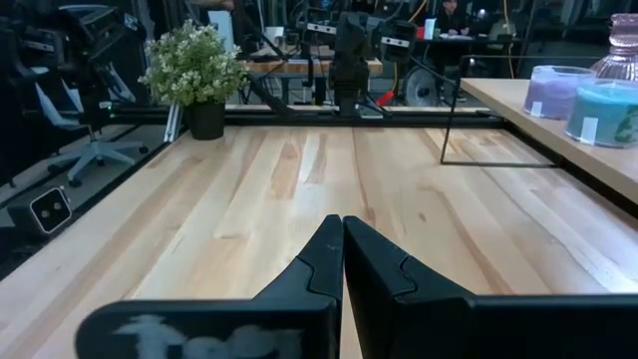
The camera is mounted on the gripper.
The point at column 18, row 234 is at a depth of 37.2 cm.
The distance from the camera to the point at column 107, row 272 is 33.1 cm.
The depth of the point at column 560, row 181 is 51.1 cm.
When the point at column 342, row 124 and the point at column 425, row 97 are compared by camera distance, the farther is the point at column 425, row 97.
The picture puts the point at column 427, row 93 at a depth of 344.3 cm.
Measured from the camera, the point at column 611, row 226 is 40.3 cm away.
